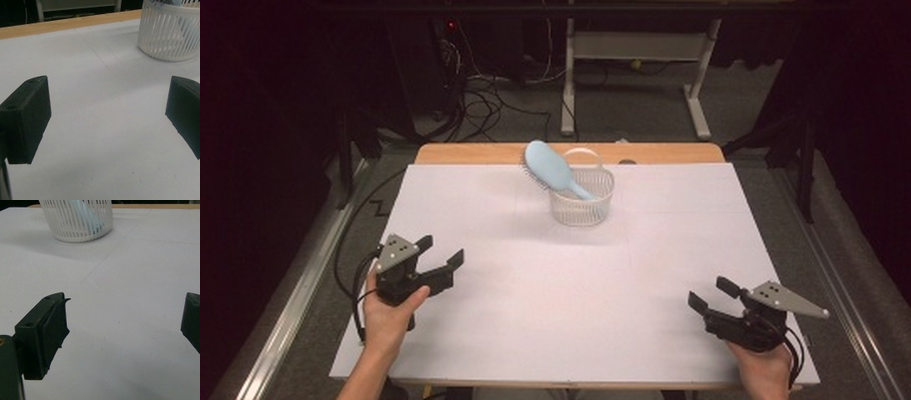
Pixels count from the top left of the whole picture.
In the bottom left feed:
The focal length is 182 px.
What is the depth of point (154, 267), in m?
0.24
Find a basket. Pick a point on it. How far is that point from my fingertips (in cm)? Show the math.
Where the fingertips would meet: at (123, 310), depth ≈ 11.2 cm
Basket: at (77, 220), depth ≈ 29.4 cm
Ahead = object depth - fingertip depth = 29.4 - 11.2 = 18.2 cm
Right of the fingertips ≈ -6.2 cm
Down from the fingertips ≈ -13.6 cm
Distance = √(ahead² + right² + down²) = √(18.2² + (-6.2)² + (-13.6)²) = 23.6 cm
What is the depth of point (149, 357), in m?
0.15
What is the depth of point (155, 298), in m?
0.20
